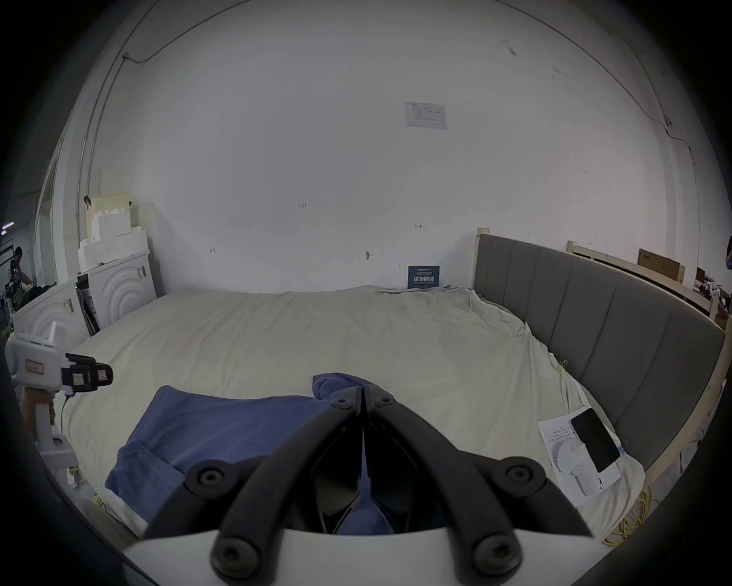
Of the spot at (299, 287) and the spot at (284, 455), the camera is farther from the spot at (299, 287).
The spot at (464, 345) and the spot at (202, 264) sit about 153.9 centimetres from each other.
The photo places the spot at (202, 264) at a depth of 117.0 centimetres.
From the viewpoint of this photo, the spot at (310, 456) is 5.3 centimetres away.
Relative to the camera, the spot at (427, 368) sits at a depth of 51.1 centimetres.
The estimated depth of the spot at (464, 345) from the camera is 58.2 centimetres.
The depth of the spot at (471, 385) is 43.5 centimetres.
